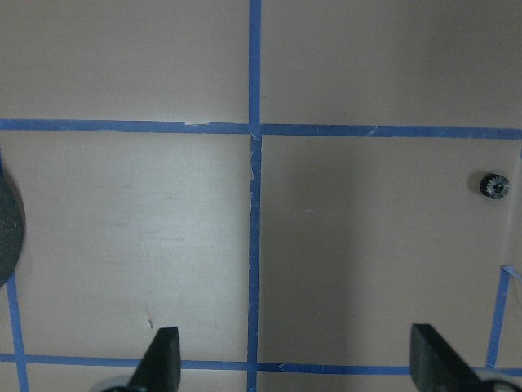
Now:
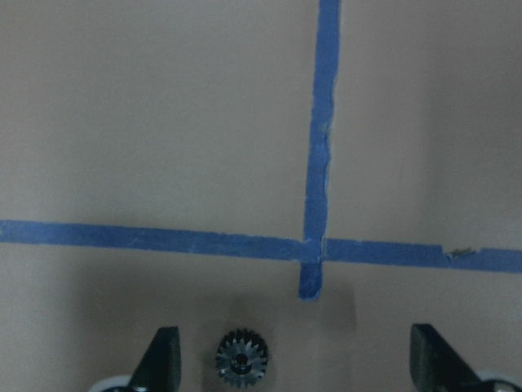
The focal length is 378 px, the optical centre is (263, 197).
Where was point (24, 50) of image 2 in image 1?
[390, 36]
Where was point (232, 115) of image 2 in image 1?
[496, 66]
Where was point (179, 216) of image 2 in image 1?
[465, 119]
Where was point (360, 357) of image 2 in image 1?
out of view
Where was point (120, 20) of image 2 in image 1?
[442, 18]
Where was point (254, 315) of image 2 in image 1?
[499, 167]
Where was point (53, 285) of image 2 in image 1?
[399, 157]
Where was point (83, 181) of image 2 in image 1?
[418, 104]
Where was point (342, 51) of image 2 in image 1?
out of view
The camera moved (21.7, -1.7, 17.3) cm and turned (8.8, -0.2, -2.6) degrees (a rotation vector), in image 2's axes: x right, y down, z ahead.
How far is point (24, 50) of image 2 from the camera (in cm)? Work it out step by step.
Same point in image 1: (390, 36)
Lens distortion: small
Corrected for the turn = (390, 36) rotated by (-8.8, 0.2, 2.6) degrees = (391, 106)
Disparity in x = 391 − 24 = 367 px
Pixels from centre = 391 − 263 = 128 px
Depth = (focal length × move right − pixels from centre × move ahead) ÷ disparity = (378 × 21.7 − 128 × 17.3) ÷ 367 = (8202.6 − 2214.4) ÷ 367 = 5988.2 ÷ 367 = 16.3 cm
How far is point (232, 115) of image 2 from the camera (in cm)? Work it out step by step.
Same point in image 1: (496, 66)
Lens distortion: small
Corrected for the turn = (496, 66) rotated by (-8.8, 0.2, 2.6) degrees = (493, 138)
Disparity in x = 493 − 232 = 261 px
Pixels from centre = 493 − 263 = 230 px
Depth = (focal length × move right − pixels from centre × move ahead) ÷ disparity = (378 × 21.7 − 230 × 17.3) ÷ 261 = (8202.6 − 3979) ÷ 261 = 4223.6 ÷ 261 = 16.2 cm
